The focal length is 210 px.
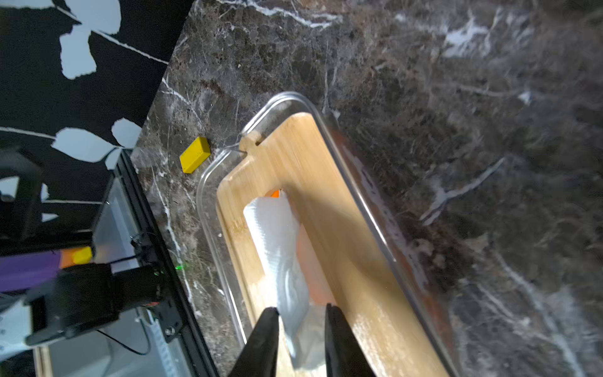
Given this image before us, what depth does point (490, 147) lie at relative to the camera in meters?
0.159

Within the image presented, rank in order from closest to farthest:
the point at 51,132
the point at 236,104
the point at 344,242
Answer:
the point at 344,242 → the point at 236,104 → the point at 51,132

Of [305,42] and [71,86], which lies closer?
[305,42]

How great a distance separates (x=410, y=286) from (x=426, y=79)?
16.4cm

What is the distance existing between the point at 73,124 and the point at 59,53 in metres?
0.126

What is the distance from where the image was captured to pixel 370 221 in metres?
0.110

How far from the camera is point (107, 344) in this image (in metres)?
0.519

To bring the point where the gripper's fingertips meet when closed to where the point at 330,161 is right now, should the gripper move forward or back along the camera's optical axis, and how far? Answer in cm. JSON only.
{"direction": "forward", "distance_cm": 3.2}

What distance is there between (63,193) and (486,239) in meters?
0.770

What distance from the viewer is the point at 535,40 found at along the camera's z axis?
147mm

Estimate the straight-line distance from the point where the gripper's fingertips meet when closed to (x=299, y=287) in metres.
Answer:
0.011

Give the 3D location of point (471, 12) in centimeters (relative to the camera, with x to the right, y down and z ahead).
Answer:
(13.6, -13.3, 16.6)

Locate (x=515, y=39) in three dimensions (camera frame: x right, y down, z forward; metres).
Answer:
(0.157, -0.104, 0.152)

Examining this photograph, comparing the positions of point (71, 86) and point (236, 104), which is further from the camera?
point (71, 86)

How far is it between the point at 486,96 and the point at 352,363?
0.198 metres

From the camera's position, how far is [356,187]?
11.7 cm

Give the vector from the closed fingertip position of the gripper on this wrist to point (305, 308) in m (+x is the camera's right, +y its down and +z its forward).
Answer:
(0.002, -0.002, 0.001)

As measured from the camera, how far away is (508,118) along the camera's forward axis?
154mm

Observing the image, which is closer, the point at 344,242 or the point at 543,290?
the point at 344,242

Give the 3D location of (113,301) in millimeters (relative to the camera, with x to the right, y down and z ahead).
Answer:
(-279, 150, 317)

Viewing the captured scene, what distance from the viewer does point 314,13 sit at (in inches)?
9.40

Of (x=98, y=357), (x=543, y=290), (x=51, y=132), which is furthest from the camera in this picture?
(x=98, y=357)

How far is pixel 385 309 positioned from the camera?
0.351 feet

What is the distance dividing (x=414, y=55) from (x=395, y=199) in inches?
4.72

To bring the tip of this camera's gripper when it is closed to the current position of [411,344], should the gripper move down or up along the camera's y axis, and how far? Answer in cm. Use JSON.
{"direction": "down", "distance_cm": 1.7}

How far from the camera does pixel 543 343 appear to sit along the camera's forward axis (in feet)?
0.468

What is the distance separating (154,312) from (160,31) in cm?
49.6
